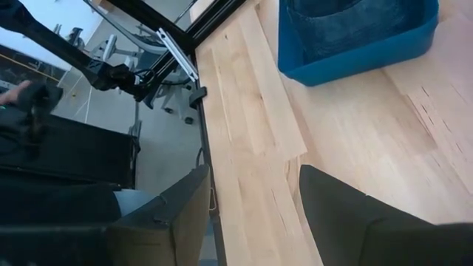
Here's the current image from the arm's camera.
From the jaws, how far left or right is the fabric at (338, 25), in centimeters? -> Right 13.1 centimetres.
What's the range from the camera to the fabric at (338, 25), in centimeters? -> Approx. 32.5 centimetres.
